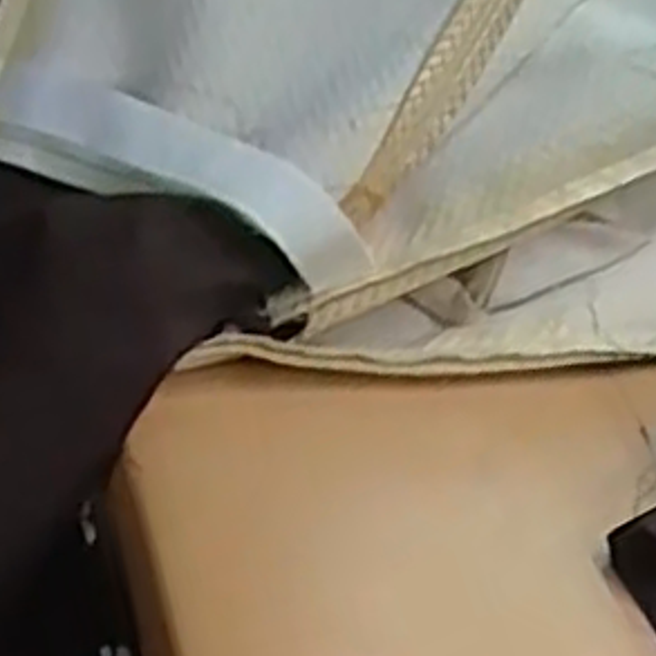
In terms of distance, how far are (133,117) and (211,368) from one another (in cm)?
10.6

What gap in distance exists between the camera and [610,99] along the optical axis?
0.50 meters

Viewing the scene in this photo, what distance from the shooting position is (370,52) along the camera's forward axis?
0.51 meters

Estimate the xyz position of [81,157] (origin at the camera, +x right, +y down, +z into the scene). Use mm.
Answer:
(-95, -66, 524)

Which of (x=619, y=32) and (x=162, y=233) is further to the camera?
(x=619, y=32)

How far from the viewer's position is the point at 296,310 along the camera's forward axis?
500mm

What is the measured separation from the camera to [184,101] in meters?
0.51

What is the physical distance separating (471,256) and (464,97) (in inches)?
2.37

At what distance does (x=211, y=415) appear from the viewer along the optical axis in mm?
476

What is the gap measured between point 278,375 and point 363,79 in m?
0.12

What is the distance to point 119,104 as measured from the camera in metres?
0.53

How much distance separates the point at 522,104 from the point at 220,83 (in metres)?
0.12

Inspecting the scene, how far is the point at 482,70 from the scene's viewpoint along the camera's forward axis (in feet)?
1.65

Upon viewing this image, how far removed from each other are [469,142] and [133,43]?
140 mm

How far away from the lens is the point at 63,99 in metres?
0.54

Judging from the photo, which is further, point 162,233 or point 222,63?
point 222,63

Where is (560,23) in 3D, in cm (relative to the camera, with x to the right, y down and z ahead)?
(9.1, -11.9, 51.9)

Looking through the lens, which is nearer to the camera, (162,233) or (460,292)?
(162,233)

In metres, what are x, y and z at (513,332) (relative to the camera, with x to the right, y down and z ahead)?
(0.071, 0.002, 0.511)

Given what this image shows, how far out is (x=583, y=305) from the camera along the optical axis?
1.707ft

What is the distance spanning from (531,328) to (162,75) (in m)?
0.17
